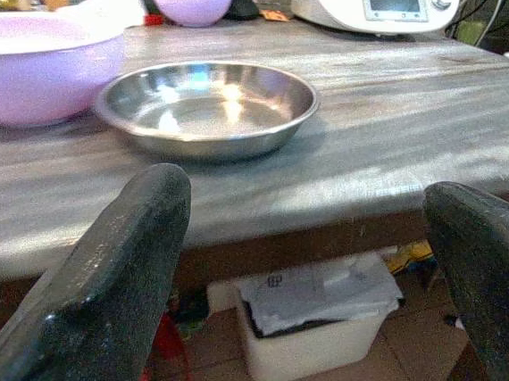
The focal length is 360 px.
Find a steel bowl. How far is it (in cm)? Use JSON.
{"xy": [218, 111], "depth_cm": 30.6}
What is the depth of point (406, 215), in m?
0.240
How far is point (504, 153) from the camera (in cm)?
28.5
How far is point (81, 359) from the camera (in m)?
0.055
